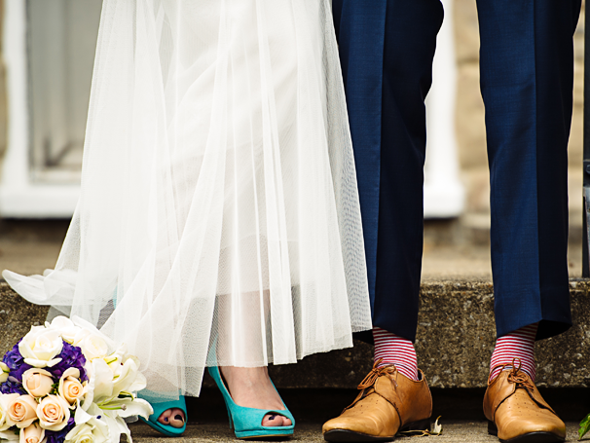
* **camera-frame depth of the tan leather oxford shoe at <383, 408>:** 2.0 m.
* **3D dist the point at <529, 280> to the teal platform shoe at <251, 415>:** 0.6 m.
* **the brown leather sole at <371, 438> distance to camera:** 2.0 m.
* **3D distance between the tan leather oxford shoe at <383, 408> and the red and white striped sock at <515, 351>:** 0.3 m.
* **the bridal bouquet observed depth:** 1.9 m.
